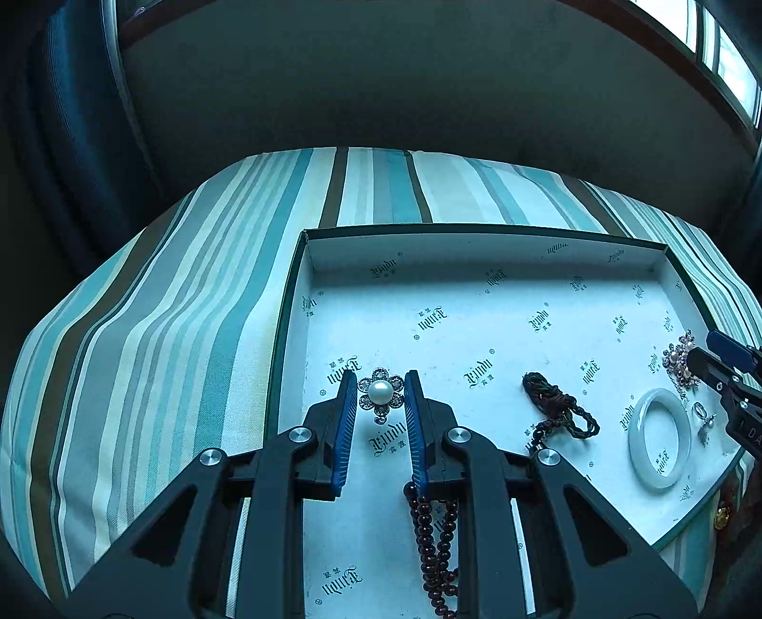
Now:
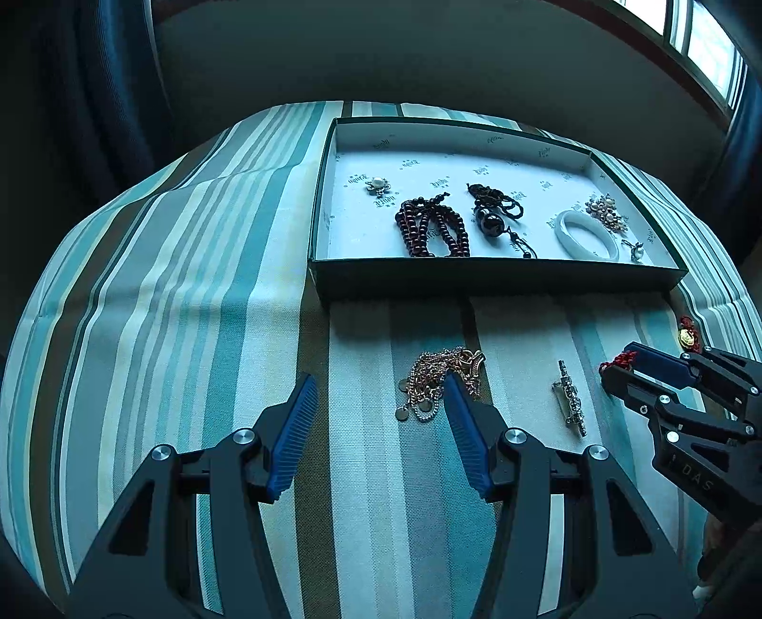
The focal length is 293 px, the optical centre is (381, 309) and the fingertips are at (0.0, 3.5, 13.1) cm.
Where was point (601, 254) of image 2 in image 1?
[669, 451]
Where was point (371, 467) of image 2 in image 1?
out of view
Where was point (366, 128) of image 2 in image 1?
[359, 245]
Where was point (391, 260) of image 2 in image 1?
out of view
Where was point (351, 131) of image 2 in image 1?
[334, 249]
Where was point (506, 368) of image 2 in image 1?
out of view
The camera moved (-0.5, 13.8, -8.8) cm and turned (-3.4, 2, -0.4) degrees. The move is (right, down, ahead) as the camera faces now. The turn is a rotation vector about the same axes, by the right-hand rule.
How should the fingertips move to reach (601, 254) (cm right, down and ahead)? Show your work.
Match in image 1: (669, 451)
Lens distortion: too large to triangulate
Estimated depth ≈ 20.6 cm
Right of the camera ≈ 19.9 cm
Down from the camera ≈ -4.9 cm
Offset = (right, down, depth) − fingertips = (19.9, -4.9, 20.6) − (0.0, 3.5, 13.1) = (19.9, -8.4, 7.5) cm
Between the fingers? no
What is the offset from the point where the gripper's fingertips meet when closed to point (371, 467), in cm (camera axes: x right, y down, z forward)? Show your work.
Match in image 1: out of view, so can't triangulate
Estimated depth ≈ 12.0 cm
Right of the camera ≈ -0.4 cm
Down from the camera ≈ 7.2 cm
Offset = (right, down, depth) − fingertips = (-0.4, 7.2, 12.0) − (0.0, 3.5, 13.1) = (-0.4, 3.7, -1.1) cm
Between the fingers? no
